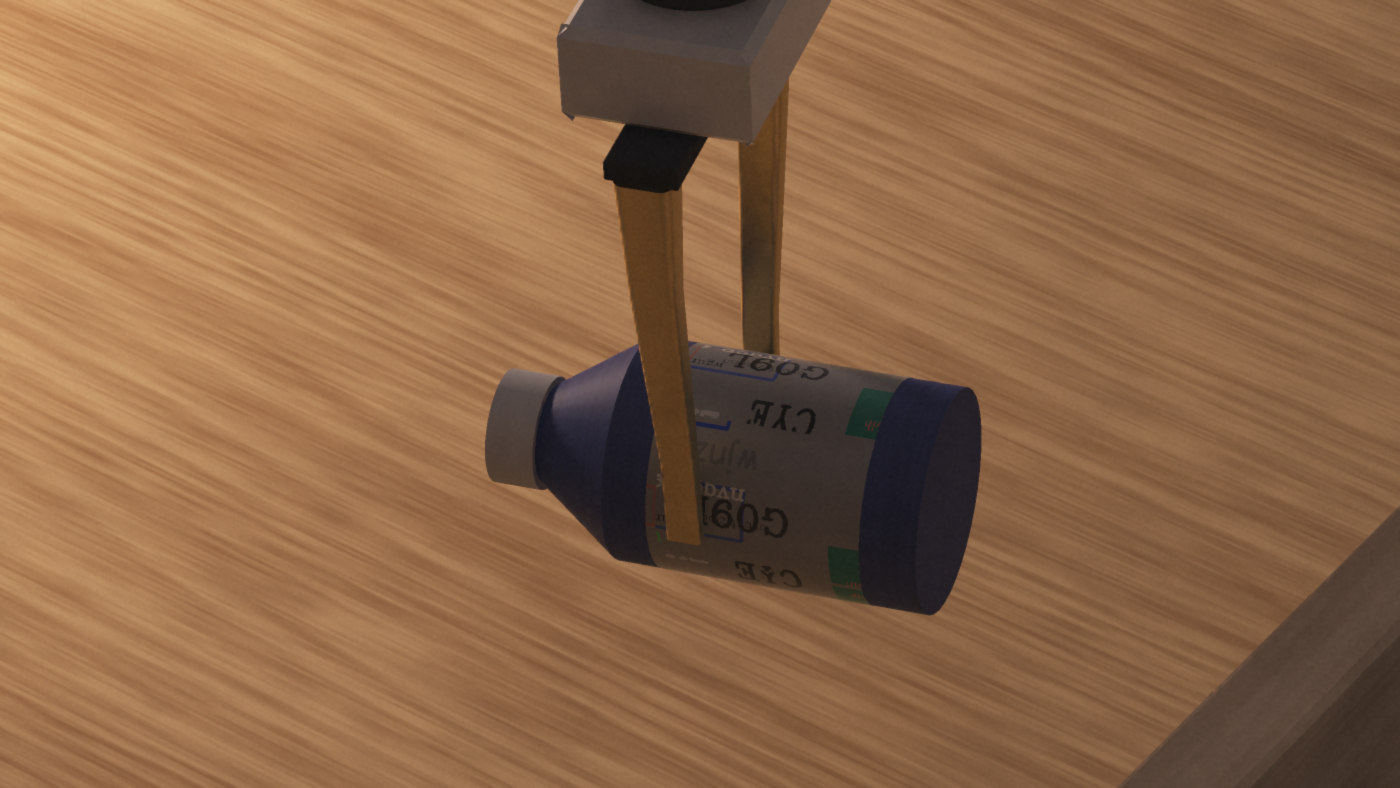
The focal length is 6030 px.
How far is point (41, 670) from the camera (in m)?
1.990
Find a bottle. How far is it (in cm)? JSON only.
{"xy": [770, 471], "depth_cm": 151.6}
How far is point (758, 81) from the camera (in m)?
1.434
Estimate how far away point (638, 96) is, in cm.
144.1
